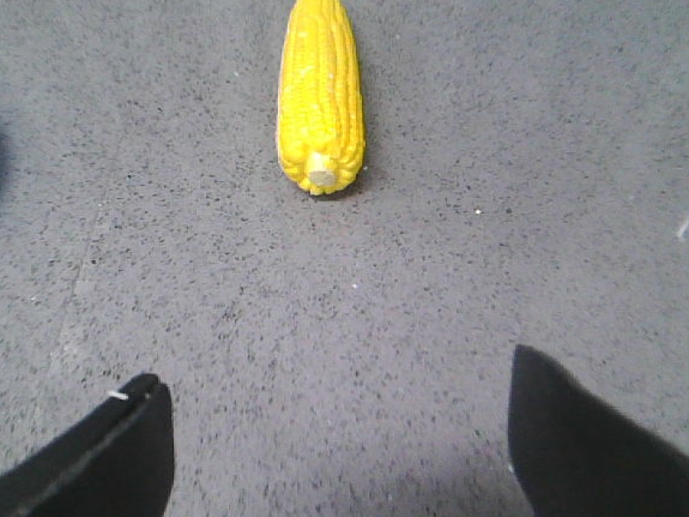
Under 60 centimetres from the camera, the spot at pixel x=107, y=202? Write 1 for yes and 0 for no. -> 1
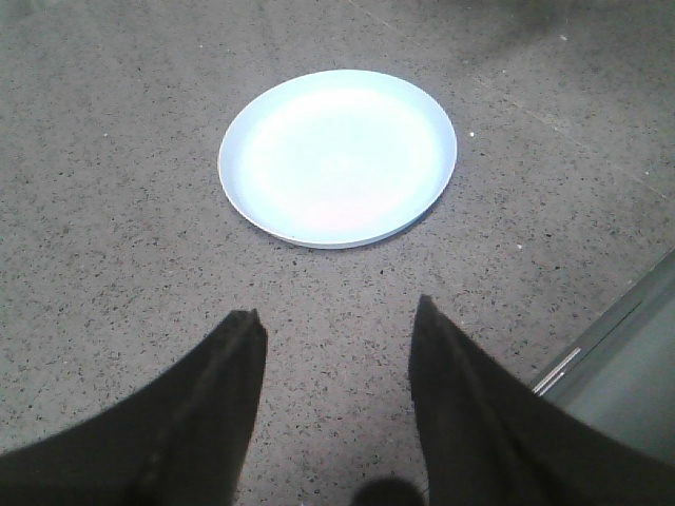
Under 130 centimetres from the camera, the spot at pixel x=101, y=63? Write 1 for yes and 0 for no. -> 1
